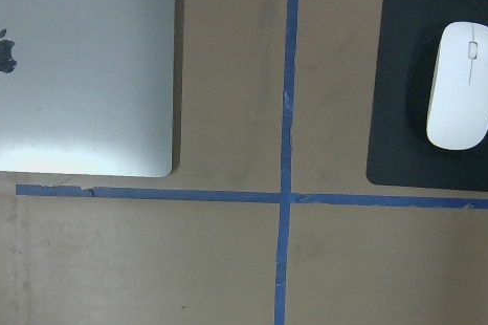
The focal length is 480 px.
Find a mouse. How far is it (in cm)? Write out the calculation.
Location: (465, 79)
Endpoints: (455, 149), (475, 23)
Span in the image = √((475 − 455)² + (149 − 23)²) = 128 px
Actual span ≈ 11.2 cm
Depth = focal length × actual span / span in the image = 480 × 11.2 / 128 = 42.0 cm
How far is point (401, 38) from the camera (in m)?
0.441
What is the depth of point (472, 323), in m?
0.484
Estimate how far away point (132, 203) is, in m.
0.452
